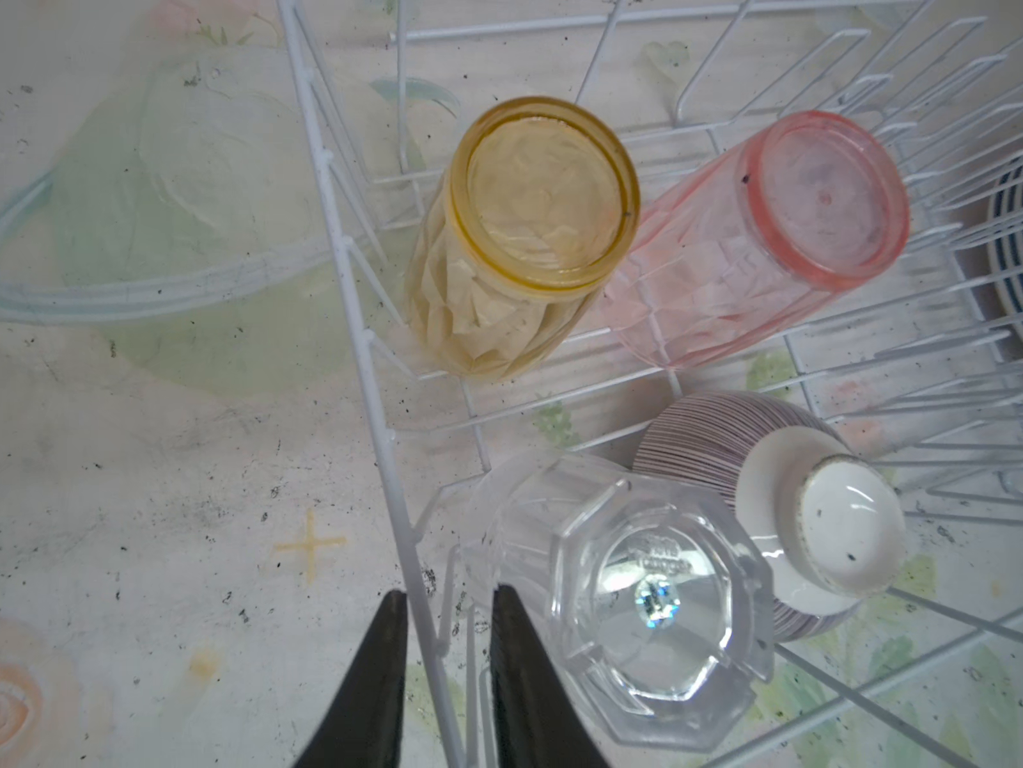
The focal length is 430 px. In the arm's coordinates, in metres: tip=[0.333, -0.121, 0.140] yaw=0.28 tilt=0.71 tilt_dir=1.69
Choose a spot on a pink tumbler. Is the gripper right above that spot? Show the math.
Pink tumbler: at (784, 219)
Where the gripper would land: (412, 542)
Gap right in the picture ≈ 0.117 m
Gap up in the picture ≈ 0.108 m
Picture right, in the arm's axes = (cos(yaw), sin(yaw)) = (cos(0.28), sin(0.28)) = (0.961, 0.276)
Picture up, in the arm's axes = (-sin(yaw), cos(yaw)) = (-0.276, 0.961)
Move = gap right * picture right + gap up * picture up = 0.117 * (0.961, 0.276) + 0.108 * (-0.276, 0.961) = (0.083, 0.136) m
Target = tip + move = (0.333, -0.121) + (0.083, 0.136) = (0.416, 0.015) m
Length of the move = sqrt(0.083^2 + 0.136^2) = 0.159 m
Lined up (within 0.02 m)? 0.159 >= 0.02, so no
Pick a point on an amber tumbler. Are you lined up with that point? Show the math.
Amber tumbler: at (538, 219)
Where the gripper would land: (412, 542)
Gap right in the picture ≈ 0.030 m
Gap up in the picture ≈ 0.102 m
Picture right, in the arm's axes = (cos(yaw), sin(yaw)) = (cos(0.28), sin(0.28)) = (0.961, 0.276)
Picture up, in the arm's axes = (-sin(yaw), cos(yaw)) = (-0.276, 0.961)
Move = gap right * picture right + gap up * picture up = 0.030 * (0.961, 0.276) + 0.102 * (-0.276, 0.961) = (0.001, 0.106) m
Target = tip + move = (0.333, -0.121) + (0.001, 0.106) = (0.334, -0.015) m
Length of the move = sqrt(0.001^2 + 0.106^2) = 0.106 m
Lined up (within 0.02 m)? 0.106 >= 0.02, so no
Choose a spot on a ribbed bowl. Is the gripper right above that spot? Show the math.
Ribbed bowl: at (717, 432)
Where the gripper would land: (412, 542)
Gap right in the picture ≈ 0.129 m
Gap up in the picture ≈ 0.045 m
Picture right, in the arm's axes = (cos(yaw), sin(yaw)) = (cos(0.28), sin(0.28)) = (0.961, 0.276)
Picture up, in the arm's axes = (-sin(yaw), cos(yaw)) = (-0.276, 0.961)
Move = gap right * picture right + gap up * picture up = 0.129 * (0.961, 0.276) + 0.045 * (-0.276, 0.961) = (0.112, 0.079) m
Target = tip + move = (0.333, -0.121) + (0.112, 0.079) = (0.445, -0.042) m
Length of the move = sqrt(0.112^2 + 0.079^2) = 0.137 m
Lined up (within 0.02 m)? 0.137 >= 0.02, so no
